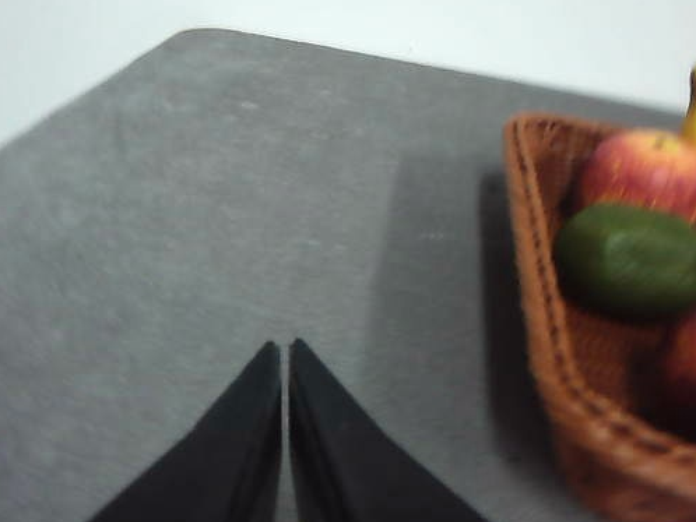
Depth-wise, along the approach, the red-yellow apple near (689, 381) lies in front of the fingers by 10 cm.
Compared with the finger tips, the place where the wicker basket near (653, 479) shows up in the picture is lower.
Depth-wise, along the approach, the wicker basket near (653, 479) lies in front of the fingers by 5 cm.
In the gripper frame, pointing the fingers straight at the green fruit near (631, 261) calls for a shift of 17 cm right and 6 cm down.
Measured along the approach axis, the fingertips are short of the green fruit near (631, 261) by 17 cm.
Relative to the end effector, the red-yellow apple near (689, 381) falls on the right.
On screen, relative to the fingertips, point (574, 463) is lower.
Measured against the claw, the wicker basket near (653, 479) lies right.
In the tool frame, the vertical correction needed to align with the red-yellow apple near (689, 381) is 8 cm down.
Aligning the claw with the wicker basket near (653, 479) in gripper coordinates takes 11 cm right and 8 cm down.
